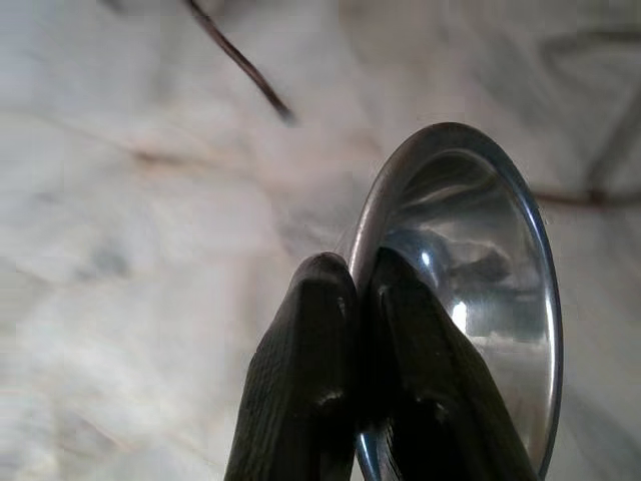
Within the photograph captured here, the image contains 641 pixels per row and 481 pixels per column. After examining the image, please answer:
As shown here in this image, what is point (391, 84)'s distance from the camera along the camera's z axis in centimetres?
88.3

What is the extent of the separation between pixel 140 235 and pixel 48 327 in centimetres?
24.8

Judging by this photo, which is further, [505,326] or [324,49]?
[324,49]

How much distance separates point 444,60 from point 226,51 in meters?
0.506

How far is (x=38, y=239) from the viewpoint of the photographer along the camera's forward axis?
2.725 feet

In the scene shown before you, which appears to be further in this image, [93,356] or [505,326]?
[93,356]

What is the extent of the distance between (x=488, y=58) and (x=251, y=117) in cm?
54.1

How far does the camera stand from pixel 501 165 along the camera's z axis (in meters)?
0.148

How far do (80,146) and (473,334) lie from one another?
97.1 cm

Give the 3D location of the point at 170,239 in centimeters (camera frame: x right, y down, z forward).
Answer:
(-30.7, -0.1, 80.8)

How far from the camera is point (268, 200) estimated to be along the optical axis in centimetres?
81.9

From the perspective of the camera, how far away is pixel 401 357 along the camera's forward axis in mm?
62

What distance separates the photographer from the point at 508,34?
0.912m

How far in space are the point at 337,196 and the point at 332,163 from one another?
0.075 meters

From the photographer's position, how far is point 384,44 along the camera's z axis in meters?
0.927

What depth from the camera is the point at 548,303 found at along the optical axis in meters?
0.171

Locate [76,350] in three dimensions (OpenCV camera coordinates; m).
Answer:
(-0.475, 0.211, 0.771)

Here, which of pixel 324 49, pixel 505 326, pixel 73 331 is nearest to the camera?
pixel 505 326

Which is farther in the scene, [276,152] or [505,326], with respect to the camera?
[276,152]

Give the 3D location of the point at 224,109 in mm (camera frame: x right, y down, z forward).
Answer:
(-220, -291, 897)

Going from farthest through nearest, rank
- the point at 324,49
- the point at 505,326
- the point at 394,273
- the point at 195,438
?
the point at 324,49
the point at 195,438
the point at 505,326
the point at 394,273

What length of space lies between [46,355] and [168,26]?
2.642ft

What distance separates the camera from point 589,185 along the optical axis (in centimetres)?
80.6
